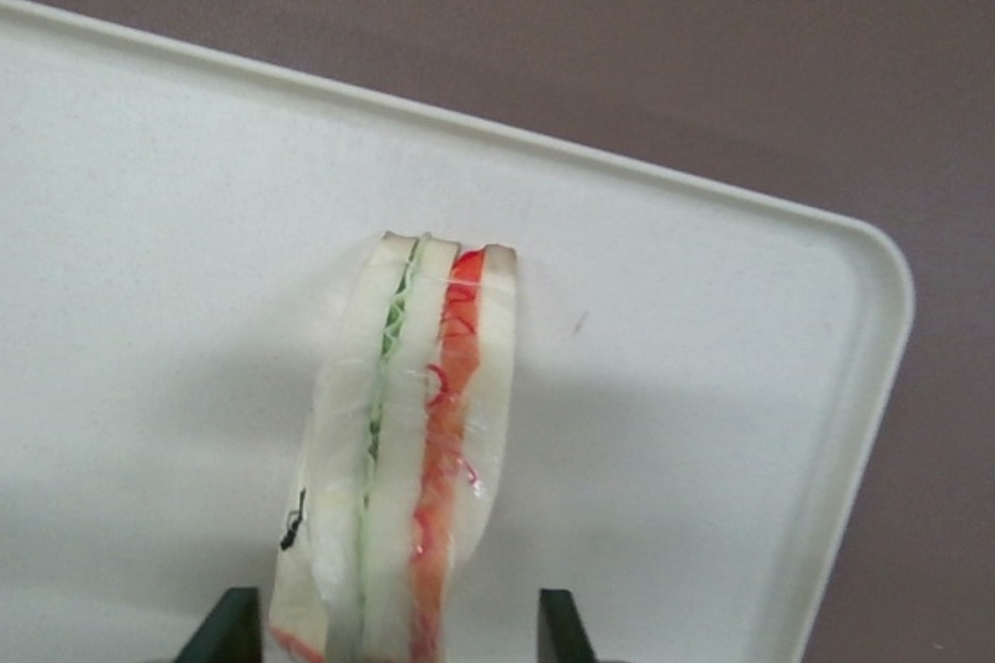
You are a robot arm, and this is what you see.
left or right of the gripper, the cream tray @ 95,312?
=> left
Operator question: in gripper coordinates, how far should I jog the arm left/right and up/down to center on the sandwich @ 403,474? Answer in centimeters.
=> left 0.1 cm, then up 2.8 cm
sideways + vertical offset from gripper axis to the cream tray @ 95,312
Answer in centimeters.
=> left 10.2 cm, then up 6.8 cm
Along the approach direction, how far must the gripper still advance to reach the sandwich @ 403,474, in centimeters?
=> roughly 2.2 cm
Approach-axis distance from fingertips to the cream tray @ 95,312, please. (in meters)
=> roughly 0.070 m
